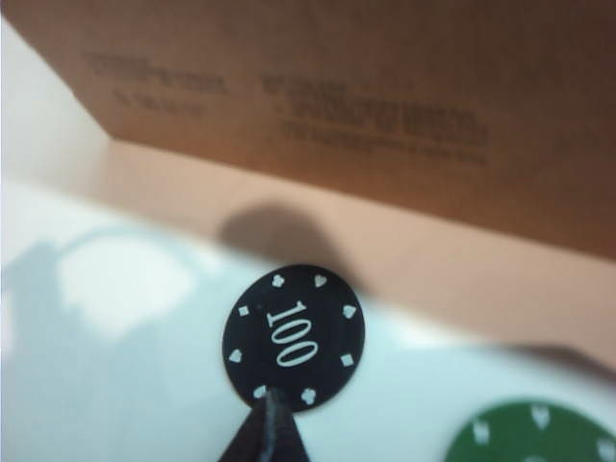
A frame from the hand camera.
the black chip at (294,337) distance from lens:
11.2 centimetres
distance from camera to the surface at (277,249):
12.8 centimetres
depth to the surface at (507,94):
7.8 centimetres
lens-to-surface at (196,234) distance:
13.9 centimetres
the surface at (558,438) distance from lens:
8.7 centimetres
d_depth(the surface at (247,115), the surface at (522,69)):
4.8 centimetres
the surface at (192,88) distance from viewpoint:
12.2 centimetres
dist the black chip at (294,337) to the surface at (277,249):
2.7 centimetres
